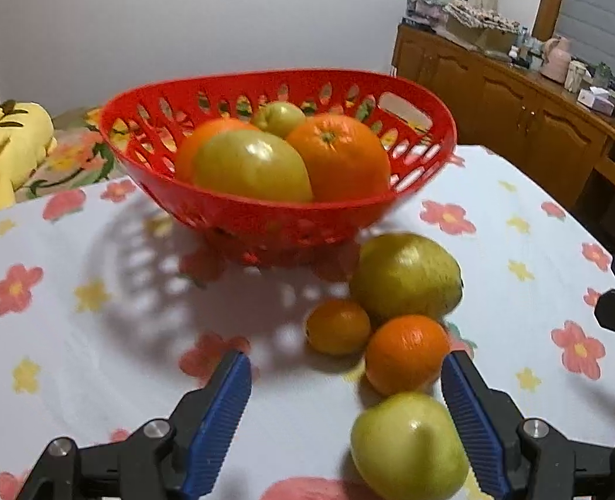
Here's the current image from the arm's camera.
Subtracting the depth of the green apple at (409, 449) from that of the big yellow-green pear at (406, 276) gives 0.065 m.
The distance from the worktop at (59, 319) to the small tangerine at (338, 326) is 0.188 m.
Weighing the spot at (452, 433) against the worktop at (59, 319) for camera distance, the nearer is the spot at (452, 433).
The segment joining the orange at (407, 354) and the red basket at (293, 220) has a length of 0.084 m.
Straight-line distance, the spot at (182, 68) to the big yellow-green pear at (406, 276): 2.072 m.
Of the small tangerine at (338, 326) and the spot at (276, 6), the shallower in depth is the small tangerine at (338, 326).
